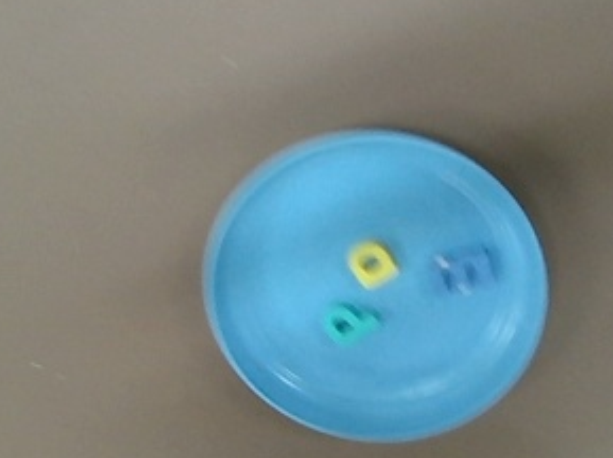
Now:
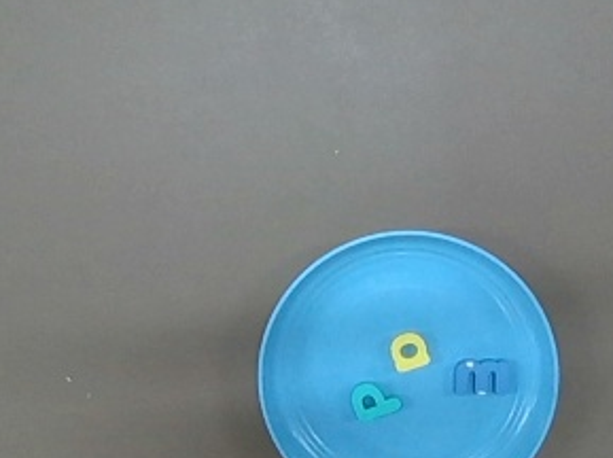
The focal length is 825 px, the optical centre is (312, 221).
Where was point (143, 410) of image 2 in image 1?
[116, 377]
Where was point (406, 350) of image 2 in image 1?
[368, 265]
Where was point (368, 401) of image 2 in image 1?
[342, 326]
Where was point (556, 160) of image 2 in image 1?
[494, 4]
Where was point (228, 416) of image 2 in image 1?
[203, 366]
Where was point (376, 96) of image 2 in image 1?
out of view
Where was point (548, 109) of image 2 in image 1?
out of view
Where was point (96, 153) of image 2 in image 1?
out of view
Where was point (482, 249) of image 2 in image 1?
[428, 132]
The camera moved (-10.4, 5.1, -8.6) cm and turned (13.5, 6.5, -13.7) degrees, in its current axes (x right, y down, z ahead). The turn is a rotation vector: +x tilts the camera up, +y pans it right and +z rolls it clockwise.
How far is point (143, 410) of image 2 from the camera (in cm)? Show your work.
In image 1: (116, 377)
Lens distortion: small
With the camera's turn undone = (116, 377) rotated by (-13.5, -6.5, 13.7) degrees = (-64, 530)
Disparity in x = -64 - 143 = -207 px
Pixels from centre = -64 - 312 = -376 px
Depth = (focal length * move right - pixels from centre * move ahead) / disparity = (825 * (-10.4) - (-376) * (-8.6)) / (-207) = (-8580 - 3233.6) / (-207) = -11813.6 / (-207) = 57.1 cm
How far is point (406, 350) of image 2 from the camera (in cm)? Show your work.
In image 1: (368, 265)
Lens distortion: small
With the camera's turn undone = (368, 265) rotated by (-13.5, -6.5, 13.7) degrees = (239, 466)
Disparity in x = 239 - 406 = -167 px
Pixels from centre = 239 - 312 = -73 px
Depth = (focal length * move right - pixels from centre * move ahead) / disparity = (825 * (-10.4) - (-73) * (-8.6)) / (-167) = (-8580 - 627.8) / (-167) = -9207.8 / (-167) = 55.1 cm
